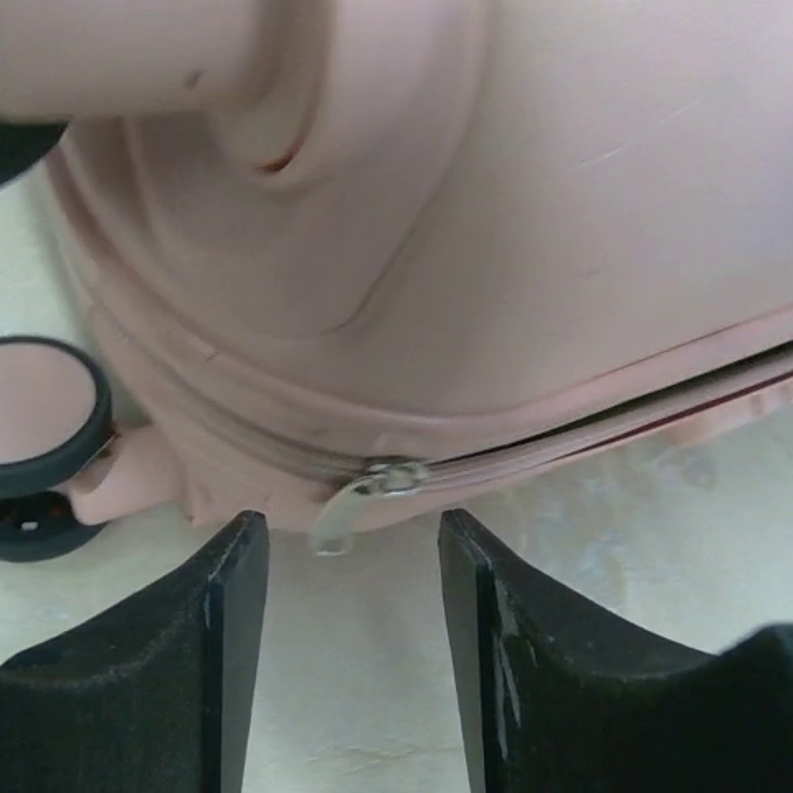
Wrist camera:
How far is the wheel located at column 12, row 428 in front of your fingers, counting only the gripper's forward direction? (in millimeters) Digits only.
52
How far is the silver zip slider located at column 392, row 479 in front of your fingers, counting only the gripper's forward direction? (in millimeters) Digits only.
14
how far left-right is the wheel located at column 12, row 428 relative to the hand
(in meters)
left by 0.097
